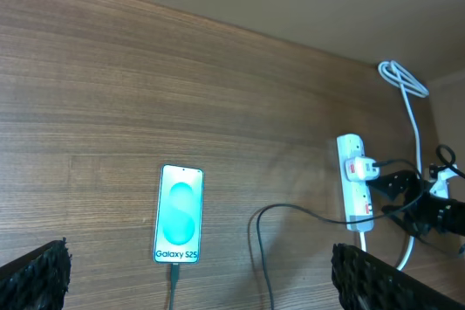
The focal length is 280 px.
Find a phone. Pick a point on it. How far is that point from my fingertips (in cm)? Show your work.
Where the fingertips would meet: at (203, 258), depth ≈ 9.5 cm
Phone: at (181, 182), depth ≈ 44.8 cm
Forward = object depth - fingertip depth = 44.8 - 9.5 = 35.3 cm
Right of the fingertips ≈ -3.8 cm
Down from the fingertips ≈ 0.6 cm
Distance = √(forward² + right² + down²) = √(35.3² + (-3.8)² + 0.6²) = 35.5 cm
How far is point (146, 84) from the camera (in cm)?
46.7
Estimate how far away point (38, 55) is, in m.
0.406
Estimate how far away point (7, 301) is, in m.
0.068
